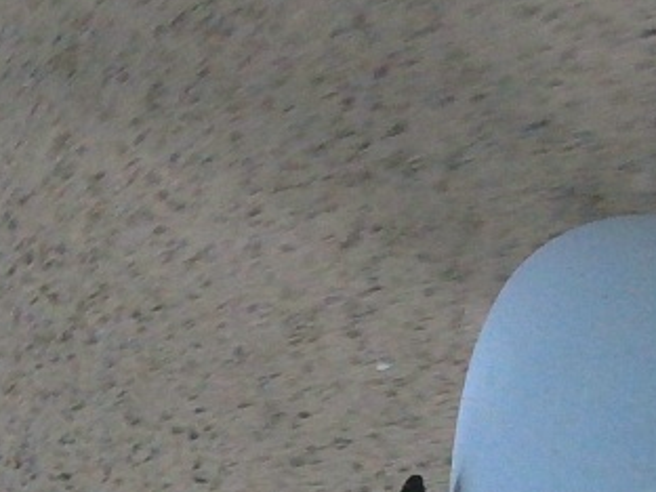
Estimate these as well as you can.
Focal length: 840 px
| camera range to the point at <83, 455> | 8.8 inches |
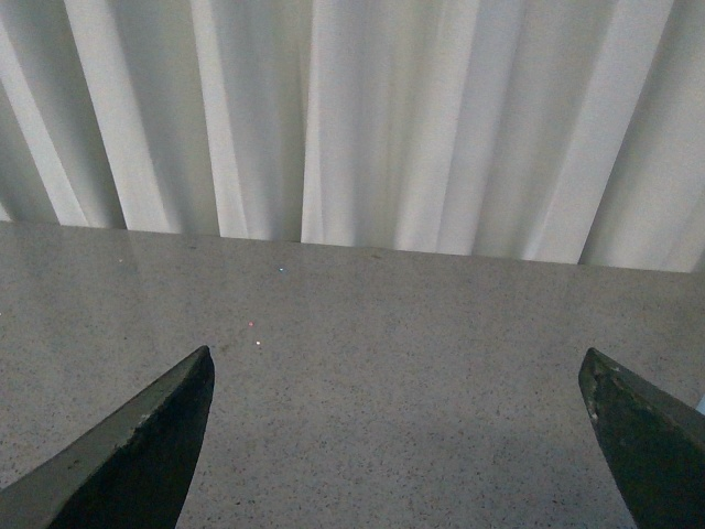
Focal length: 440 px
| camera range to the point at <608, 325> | 21.3 inches |
